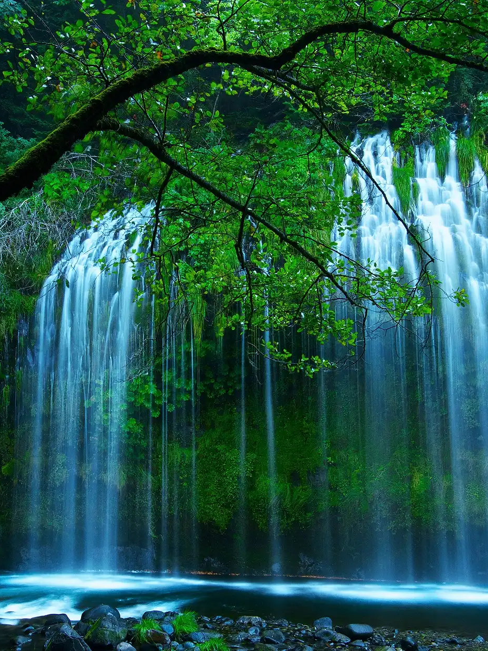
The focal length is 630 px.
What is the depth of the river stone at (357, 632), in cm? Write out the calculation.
Endpoints: (340, 631), (373, 631)
Real size ~ 34.1 cm
Size in the image = 373 - 340 = 33 px
Depth = focal length * real size / size in the image = 630 * 34.1 / 33 = 651.0 cm
